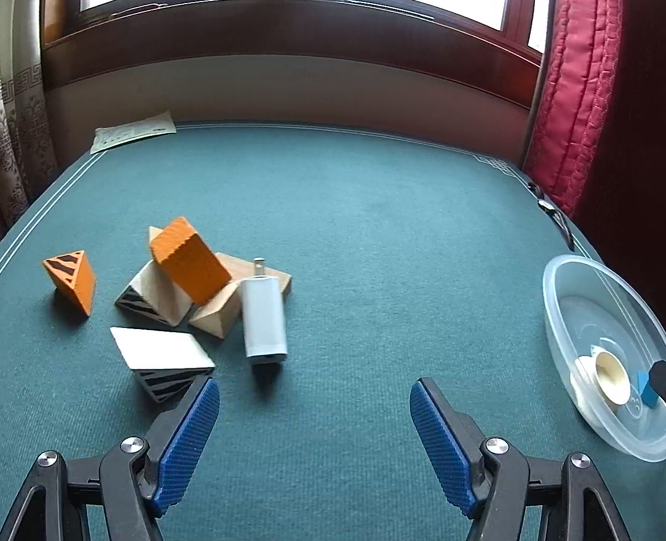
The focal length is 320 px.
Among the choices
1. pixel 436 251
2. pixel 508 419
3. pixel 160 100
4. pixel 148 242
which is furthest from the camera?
pixel 160 100

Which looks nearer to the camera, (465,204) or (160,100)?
(465,204)

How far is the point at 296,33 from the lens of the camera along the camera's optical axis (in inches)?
17.67

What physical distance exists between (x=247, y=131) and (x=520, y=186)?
1.520 feet

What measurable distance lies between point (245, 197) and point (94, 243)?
0.518 feet

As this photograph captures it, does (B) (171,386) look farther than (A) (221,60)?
No

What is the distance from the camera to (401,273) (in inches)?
10.11

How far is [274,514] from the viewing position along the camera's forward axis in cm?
11.7

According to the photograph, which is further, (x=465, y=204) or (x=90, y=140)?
(x=90, y=140)

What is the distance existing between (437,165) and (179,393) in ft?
1.490

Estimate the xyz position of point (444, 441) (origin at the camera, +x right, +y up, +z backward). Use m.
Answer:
(0.033, -0.048, -0.078)

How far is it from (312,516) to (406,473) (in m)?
0.054

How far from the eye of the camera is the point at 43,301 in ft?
0.580

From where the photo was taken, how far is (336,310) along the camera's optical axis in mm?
219

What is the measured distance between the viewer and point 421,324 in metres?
0.220

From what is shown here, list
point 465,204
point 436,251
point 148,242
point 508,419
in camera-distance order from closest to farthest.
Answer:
point 508,419 → point 148,242 → point 436,251 → point 465,204

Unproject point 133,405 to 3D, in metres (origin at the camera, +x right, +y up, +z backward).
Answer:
(-0.112, -0.075, -0.142)

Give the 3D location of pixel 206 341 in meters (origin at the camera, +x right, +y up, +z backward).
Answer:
(-0.079, -0.043, -0.184)

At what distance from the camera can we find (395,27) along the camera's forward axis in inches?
17.73

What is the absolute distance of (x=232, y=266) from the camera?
0.215 meters

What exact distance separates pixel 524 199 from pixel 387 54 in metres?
0.347

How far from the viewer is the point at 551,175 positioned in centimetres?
47.0

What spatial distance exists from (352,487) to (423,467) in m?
0.041
